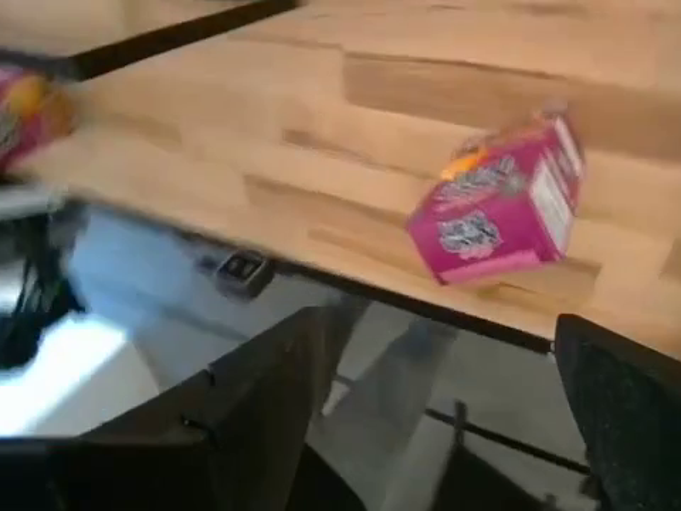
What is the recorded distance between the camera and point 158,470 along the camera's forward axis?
50mm

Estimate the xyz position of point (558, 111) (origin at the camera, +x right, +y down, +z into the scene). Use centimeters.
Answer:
(14.2, -9.4, 28.6)

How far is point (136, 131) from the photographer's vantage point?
50.9 centimetres

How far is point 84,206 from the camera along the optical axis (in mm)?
649

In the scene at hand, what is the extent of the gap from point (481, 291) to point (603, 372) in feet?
1.095

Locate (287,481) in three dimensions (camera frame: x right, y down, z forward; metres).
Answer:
(-0.010, 0.042, 0.087)

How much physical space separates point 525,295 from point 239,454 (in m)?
0.361

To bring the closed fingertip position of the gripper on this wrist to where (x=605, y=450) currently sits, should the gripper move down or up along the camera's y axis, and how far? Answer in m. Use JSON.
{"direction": "down", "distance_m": 0.017}

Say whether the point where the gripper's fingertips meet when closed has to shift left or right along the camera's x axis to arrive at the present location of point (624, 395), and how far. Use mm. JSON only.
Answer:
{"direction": "right", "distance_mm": 25}

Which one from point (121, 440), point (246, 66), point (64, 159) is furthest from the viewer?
point (64, 159)

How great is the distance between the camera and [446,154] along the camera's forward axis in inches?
13.53

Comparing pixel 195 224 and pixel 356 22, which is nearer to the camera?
pixel 356 22

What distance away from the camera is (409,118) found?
1.124ft

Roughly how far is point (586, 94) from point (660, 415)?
0.265m

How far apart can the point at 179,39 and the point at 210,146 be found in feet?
0.746

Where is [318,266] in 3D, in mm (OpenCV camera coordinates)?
(-21, 11, 494)

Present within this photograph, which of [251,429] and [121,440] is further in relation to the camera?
[251,429]

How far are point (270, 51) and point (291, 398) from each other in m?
0.342

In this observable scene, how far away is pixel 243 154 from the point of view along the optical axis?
0.451 meters

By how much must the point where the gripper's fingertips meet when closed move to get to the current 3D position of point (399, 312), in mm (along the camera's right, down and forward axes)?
(39, 40, 367)

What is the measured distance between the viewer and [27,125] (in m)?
0.482

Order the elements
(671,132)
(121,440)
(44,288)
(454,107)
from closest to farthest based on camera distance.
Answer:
1. (121,440)
2. (671,132)
3. (454,107)
4. (44,288)

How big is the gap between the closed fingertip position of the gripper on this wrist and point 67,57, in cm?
20.5

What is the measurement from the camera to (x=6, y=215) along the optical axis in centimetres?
66.1

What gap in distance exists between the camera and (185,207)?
1.797ft

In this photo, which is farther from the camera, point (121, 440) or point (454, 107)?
point (454, 107)

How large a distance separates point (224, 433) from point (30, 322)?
90.0 cm
